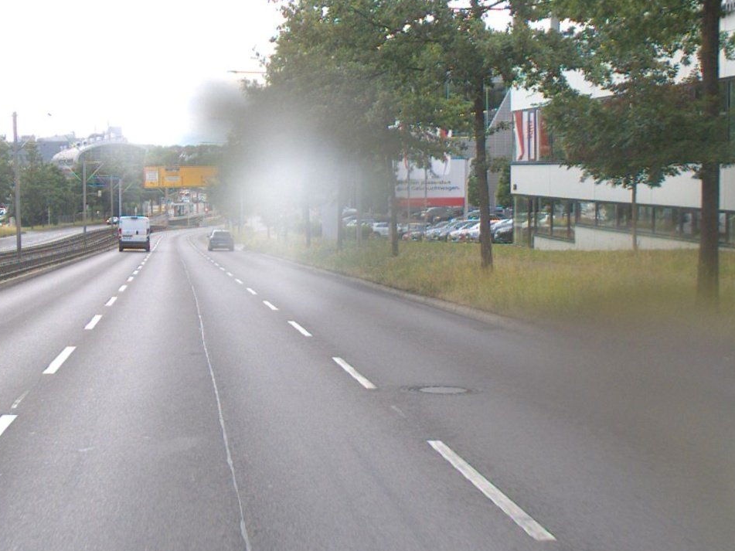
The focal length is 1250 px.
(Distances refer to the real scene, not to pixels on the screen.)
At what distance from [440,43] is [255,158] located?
47567mm

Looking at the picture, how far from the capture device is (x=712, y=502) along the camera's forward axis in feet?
24.3

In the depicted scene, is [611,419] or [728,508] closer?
[728,508]

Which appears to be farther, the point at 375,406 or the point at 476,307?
the point at 476,307

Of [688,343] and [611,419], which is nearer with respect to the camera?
[611,419]

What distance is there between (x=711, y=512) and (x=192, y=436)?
3798 mm

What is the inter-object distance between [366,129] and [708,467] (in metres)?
30.7

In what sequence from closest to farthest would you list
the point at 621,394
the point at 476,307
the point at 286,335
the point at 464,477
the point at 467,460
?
the point at 464,477, the point at 467,460, the point at 621,394, the point at 286,335, the point at 476,307

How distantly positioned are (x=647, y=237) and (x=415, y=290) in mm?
21540

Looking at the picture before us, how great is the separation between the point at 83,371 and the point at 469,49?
48.7 feet

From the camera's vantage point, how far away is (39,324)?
1957 centimetres

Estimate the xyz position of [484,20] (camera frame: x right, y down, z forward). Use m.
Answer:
(2.45, -5.13, 26.52)

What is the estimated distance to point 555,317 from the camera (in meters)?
18.7

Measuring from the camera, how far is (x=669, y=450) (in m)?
9.00

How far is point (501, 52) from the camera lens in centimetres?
2382

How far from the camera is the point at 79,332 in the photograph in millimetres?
18159

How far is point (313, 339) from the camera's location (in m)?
17.3

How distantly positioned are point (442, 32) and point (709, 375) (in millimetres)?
14421

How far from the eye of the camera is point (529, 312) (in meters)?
19.8

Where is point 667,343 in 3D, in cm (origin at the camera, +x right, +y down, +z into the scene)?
(334, 72, 1447)

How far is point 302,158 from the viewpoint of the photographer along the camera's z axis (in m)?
62.3

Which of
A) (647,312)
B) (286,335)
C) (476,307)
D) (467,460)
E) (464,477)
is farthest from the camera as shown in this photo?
(476,307)

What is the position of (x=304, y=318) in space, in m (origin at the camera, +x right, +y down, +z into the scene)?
(-1.08, 0.70, 21.29)
